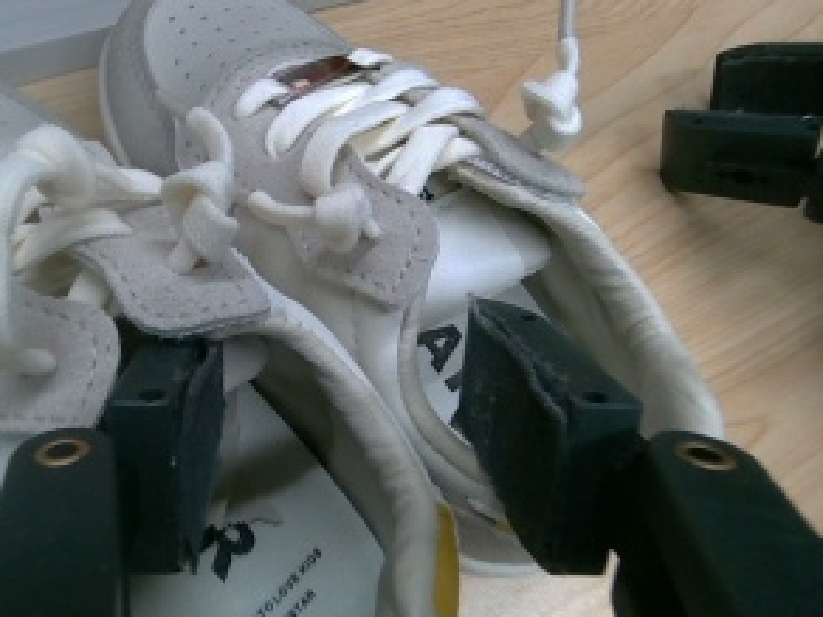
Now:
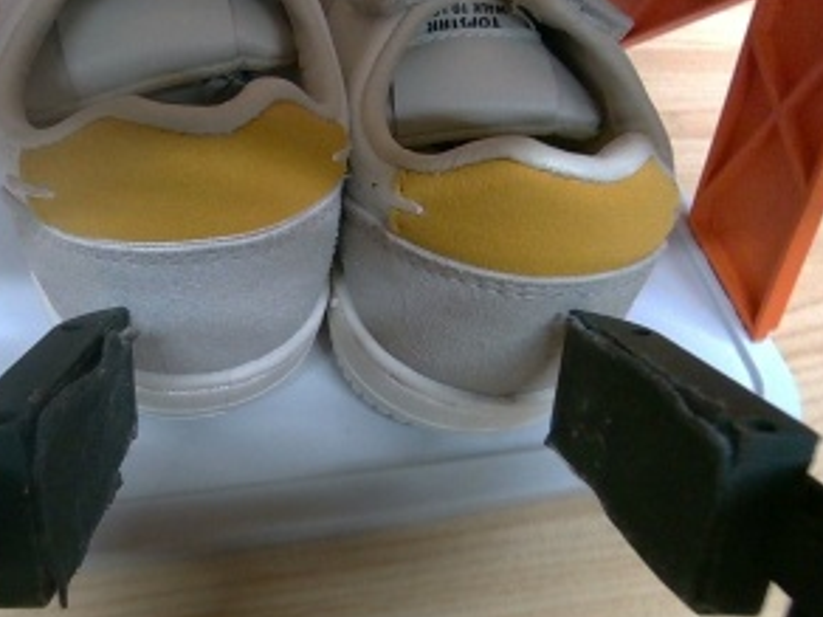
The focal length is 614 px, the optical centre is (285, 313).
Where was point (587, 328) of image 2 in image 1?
on the gripper
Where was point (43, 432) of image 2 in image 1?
on the gripper
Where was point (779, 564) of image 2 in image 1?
on the gripper
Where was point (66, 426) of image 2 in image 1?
on the gripper
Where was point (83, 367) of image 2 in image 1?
on the gripper
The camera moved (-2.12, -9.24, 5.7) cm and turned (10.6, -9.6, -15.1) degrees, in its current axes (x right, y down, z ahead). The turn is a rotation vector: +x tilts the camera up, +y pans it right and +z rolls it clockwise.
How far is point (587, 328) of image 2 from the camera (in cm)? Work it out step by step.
In image 1: it moves with the camera, so can't triangulate
Depth: about 8.9 cm
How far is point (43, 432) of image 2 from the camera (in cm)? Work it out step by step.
In image 1: it moves with the camera, so can't triangulate
Depth: about 6.7 cm
